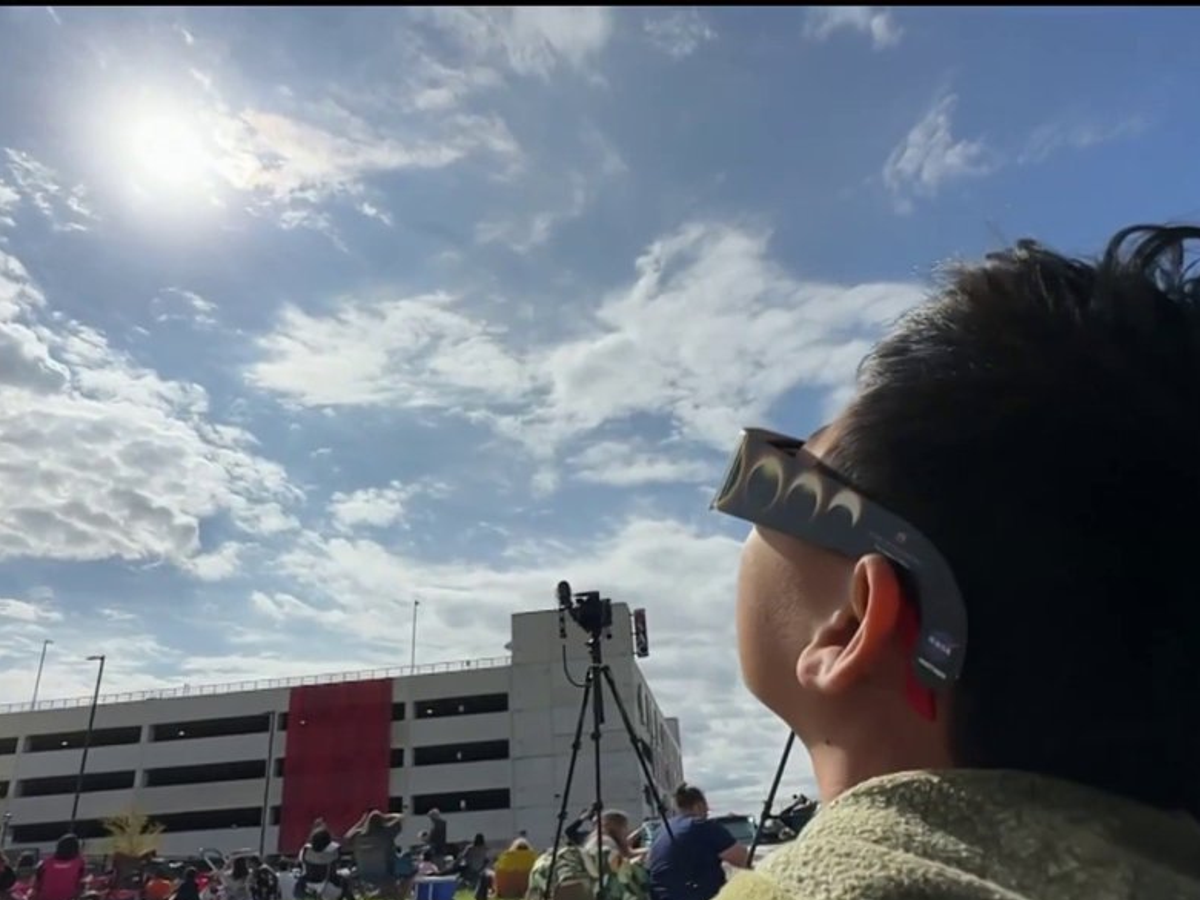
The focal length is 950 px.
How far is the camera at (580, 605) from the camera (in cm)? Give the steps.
Edges: (556, 589), (611, 623)
Physical size ≈ 25.6 cm
Size in pixels = √((611 - 556)² + (623 - 589)²) = 65 px
Distance = focal length · physical size / size in pixels = 950 · 25.6 / 65 = 374.2 cm
